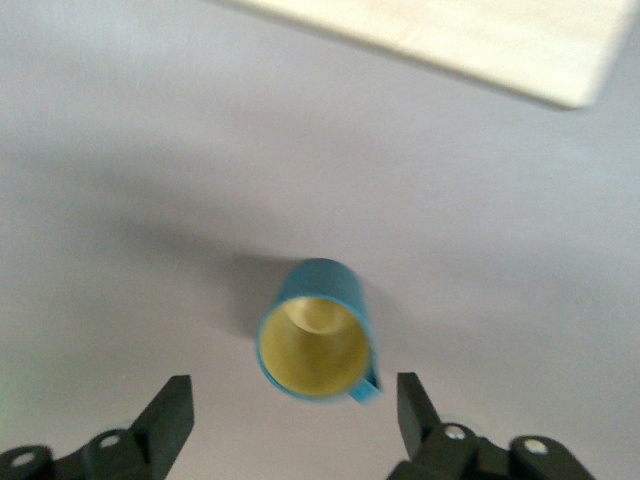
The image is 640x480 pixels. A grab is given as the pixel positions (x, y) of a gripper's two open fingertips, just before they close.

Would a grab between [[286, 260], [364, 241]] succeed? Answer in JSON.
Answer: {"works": false, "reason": "misses"}

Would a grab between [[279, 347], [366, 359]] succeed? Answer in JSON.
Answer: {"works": false, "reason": "too_narrow"}

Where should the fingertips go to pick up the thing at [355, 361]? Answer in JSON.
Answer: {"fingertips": [[254, 316], [365, 292]]}

